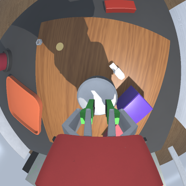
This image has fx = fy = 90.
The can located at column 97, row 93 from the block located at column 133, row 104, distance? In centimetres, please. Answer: 7.2 centimetres
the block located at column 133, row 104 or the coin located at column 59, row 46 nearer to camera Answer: the block
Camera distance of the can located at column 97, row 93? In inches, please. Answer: 6.5 inches
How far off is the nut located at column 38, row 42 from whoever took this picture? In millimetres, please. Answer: 169 millimetres
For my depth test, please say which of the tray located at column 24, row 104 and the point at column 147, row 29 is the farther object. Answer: the tray located at column 24, row 104
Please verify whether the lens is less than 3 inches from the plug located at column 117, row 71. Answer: no
